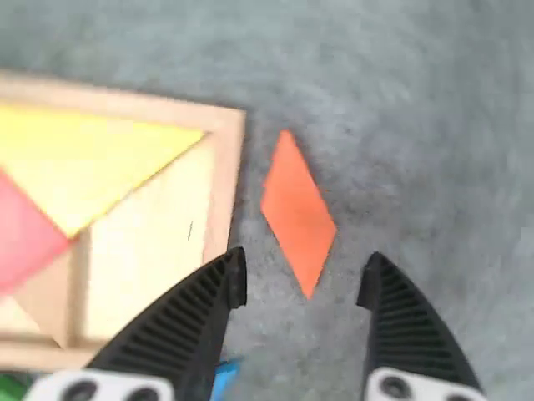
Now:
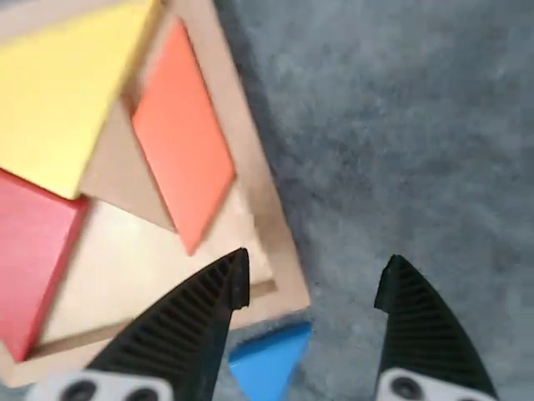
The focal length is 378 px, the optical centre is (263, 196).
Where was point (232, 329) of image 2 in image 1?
hidden
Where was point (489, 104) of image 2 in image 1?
[405, 229]
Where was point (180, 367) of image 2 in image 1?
on the gripper
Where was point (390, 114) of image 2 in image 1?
[342, 218]
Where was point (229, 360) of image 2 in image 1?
hidden
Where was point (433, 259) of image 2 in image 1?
[346, 329]
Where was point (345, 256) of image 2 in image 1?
[285, 312]
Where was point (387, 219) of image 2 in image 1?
[322, 291]
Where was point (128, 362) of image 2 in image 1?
on the gripper
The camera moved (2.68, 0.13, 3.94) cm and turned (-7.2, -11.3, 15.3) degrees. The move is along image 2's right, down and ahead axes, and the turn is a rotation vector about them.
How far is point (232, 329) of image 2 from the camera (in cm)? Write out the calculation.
Match in image 1: hidden, so can't triangulate
Estimated depth: about 15.0 cm
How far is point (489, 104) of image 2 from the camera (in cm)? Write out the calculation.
Match in image 1: (405, 229)
Lens distortion: small
Corrected for the turn = (405, 229) rotated by (7.2, 11.3, -15.3) degrees = (496, 129)
Parallax in y = 129 - 104 = 25 px
Pixels from centre = 129 - 196 = -67 px
Depth = (focal length * move down - pixels from centre * move ahead) / parallax = (378 * 0.13 - (-67) * 3.94) / 25 = (49.14 - (-263.98)) / 25 = 313.12 / 25 = 12.5 cm
